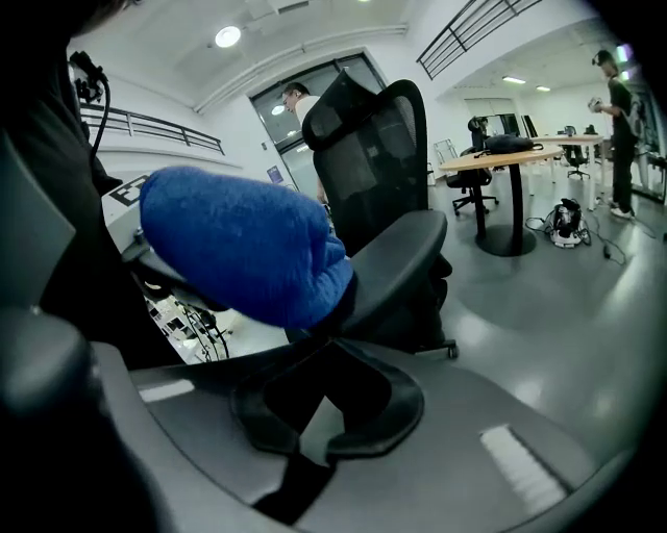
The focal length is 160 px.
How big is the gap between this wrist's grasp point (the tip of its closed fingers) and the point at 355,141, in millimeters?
575

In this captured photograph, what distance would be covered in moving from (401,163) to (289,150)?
13.792ft

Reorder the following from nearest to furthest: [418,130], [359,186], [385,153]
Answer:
[418,130] → [385,153] → [359,186]

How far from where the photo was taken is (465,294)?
0.96 metres

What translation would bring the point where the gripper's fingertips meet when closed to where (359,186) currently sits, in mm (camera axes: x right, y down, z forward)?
(90, -318, 418)

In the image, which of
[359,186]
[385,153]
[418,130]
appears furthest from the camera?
[359,186]

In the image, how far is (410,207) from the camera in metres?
0.40

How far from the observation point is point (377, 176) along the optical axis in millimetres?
448

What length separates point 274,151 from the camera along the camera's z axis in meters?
3.25

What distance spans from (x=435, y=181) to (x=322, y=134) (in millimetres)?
4477

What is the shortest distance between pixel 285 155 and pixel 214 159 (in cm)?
173.4

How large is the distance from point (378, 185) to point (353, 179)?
0.11 m

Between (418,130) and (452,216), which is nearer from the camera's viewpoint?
(418,130)

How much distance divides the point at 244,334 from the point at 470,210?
3.32 metres

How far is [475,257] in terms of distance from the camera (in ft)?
3.67

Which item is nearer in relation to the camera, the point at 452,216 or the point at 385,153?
the point at 385,153

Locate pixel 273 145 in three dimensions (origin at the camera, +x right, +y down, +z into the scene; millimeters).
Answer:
(-1525, -2851, 3192)

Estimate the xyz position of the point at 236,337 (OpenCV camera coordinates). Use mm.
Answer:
(-1256, 967, 1671)

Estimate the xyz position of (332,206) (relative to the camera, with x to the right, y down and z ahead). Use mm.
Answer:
(-12, -238, 662)

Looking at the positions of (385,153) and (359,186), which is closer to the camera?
(385,153)

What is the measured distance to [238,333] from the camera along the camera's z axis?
1741 millimetres

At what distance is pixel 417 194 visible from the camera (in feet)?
1.22

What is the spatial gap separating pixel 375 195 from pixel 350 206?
5.08 inches

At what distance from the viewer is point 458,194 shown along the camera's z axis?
2.26 m

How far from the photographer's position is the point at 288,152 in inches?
135.16
